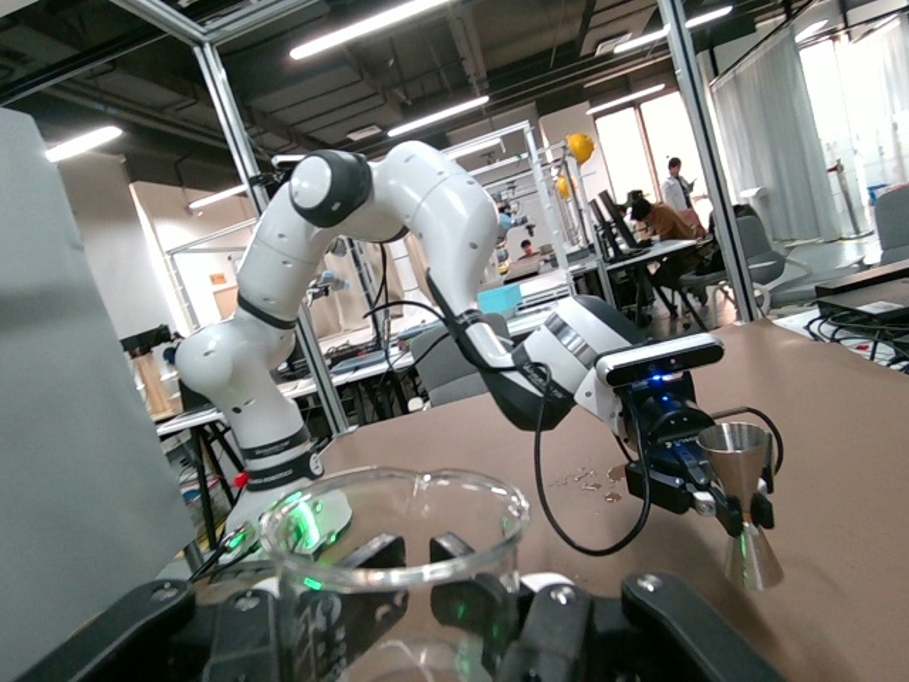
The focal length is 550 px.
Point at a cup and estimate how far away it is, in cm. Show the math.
Pixel: (399, 581)
Edge pixels: (279, 575), (517, 575)
Size in pixels = 517 - 279 = 238 px
Real size: about 4.7 cm
Distance from the camera = focal length * real size / size in pixels = 550 * 4.7 / 238 = 10.9 cm
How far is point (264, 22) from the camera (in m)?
1.48
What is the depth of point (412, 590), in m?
0.10
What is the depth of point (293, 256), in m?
0.78
